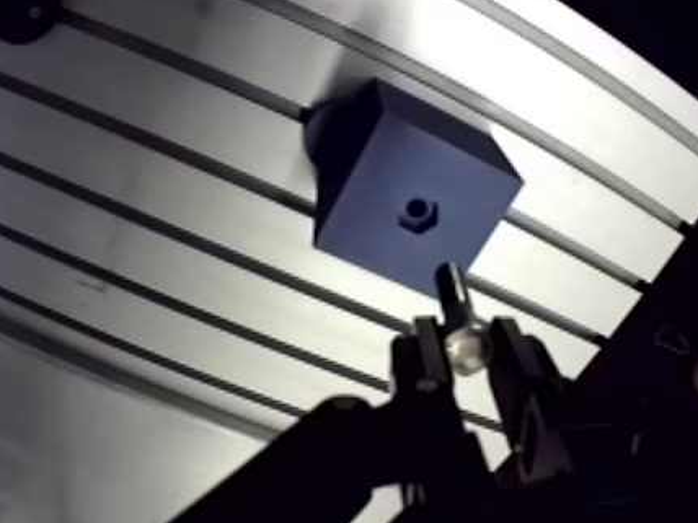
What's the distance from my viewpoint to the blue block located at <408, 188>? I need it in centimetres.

Around 28.2 centimeters.

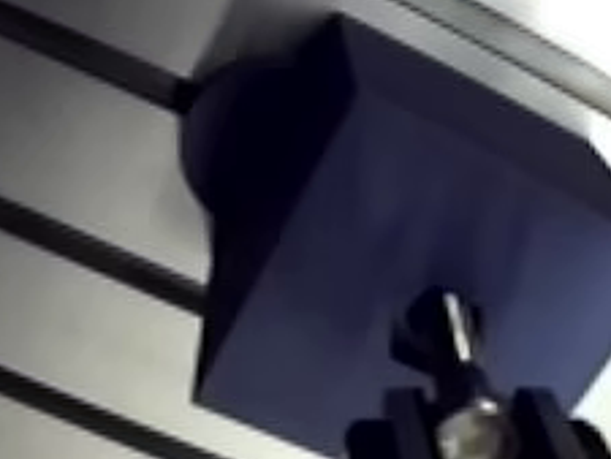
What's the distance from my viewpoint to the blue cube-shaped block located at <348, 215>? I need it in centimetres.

Around 19.5 centimeters.

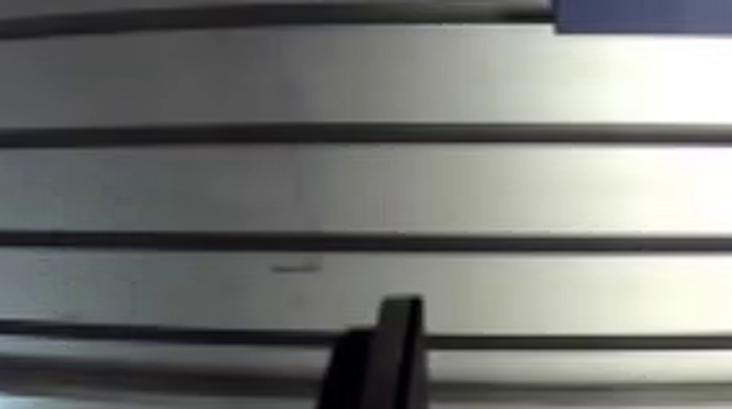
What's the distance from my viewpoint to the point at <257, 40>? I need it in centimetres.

Around 38.2 centimeters.

